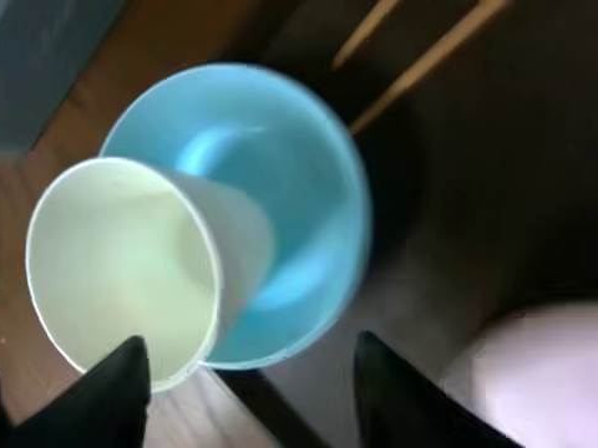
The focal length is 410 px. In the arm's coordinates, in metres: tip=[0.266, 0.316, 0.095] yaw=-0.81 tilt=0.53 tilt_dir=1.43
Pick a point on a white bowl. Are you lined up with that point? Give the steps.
White bowl: at (116, 266)
Where the gripper would land: (308, 302)
Gap right in the image ~ -0.068 m
Gap up in the image ~ 0.016 m
Image right, in the arm's axes = (cos(yaw), sin(yaw)) = (cos(-0.81), sin(-0.81)) = (0.689, -0.724)
Image up, in the arm's axes = (-sin(yaw), cos(yaw)) = (0.724, 0.689)
Move = gap right * image right + gap up * image up = -0.068 * (0.689, -0.724) + 0.016 * (0.724, 0.689) = (-0.035, 0.060) m
New position = tip + move = (0.266, 0.316) + (-0.035, 0.060) = (0.231, 0.376) m
Length of the move = sqrt((-0.035)**2 + 0.060**2) = 0.069 m
Lined up (within 0.02 m)? 0.069 >= 0.02, so no
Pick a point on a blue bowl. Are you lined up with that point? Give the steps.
Blue bowl: at (284, 163)
Where the gripper would land: (308, 302)
Gap right in the image ~ -0.014 m
Gap up in the image ~ 0.059 m
Image right, in the arm's axes = (cos(yaw), sin(yaw)) = (cos(-0.81), sin(-0.81)) = (0.689, -0.724)
Image up, in the arm's axes = (-sin(yaw), cos(yaw)) = (0.724, 0.689)
Move = gap right * image right + gap up * image up = -0.014 * (0.689, -0.724) + 0.059 * (0.724, 0.689) = (0.033, 0.051) m
New position = tip + move = (0.266, 0.316) + (0.033, 0.051) = (0.299, 0.367) m
Length of the move = sqrt(0.033**2 + 0.051**2) = 0.061 m
Lined up (within 0.02 m)? 0.061 >= 0.02, so no
